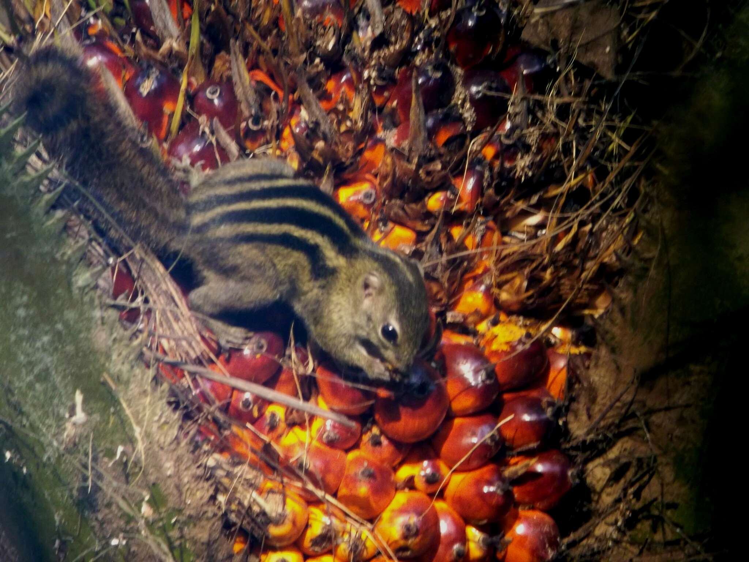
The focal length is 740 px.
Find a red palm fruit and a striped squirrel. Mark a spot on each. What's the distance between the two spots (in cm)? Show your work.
Red palm fruit: at (413, 406), depth ~ 32.9 cm
Striped squirrel: at (234, 226), depth ~ 34.7 cm
Offset across the image ~ 11.7 cm
Depth offset = 34.7 - 32.9 = 1.8 cm
Straight-line distance = sqrt(offset across the image**2 + depth offset**2) = sqrt(11.7**2 + 1.8**2) = 11.8 cm
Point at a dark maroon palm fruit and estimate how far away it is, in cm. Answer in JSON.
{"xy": [153, 97], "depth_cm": 33.3}
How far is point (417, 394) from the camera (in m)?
0.331
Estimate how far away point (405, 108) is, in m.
0.377
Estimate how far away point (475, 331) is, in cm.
36.2
